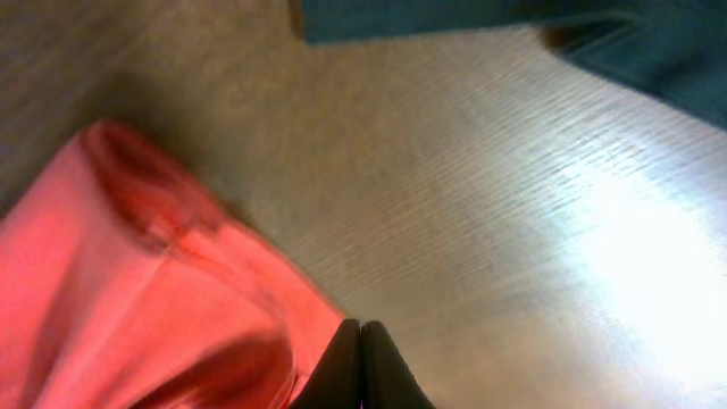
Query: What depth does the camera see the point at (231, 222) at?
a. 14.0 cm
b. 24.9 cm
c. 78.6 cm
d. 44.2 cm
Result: a
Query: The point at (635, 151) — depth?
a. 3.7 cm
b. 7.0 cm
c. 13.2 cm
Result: c
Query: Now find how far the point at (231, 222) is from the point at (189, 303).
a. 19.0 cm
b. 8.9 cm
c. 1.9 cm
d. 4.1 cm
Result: d
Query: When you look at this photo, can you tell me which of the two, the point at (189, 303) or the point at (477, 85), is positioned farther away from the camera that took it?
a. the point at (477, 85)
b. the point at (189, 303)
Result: b
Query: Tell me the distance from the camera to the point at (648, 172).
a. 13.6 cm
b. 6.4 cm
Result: a
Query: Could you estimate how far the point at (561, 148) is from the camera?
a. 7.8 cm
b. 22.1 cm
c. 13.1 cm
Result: c
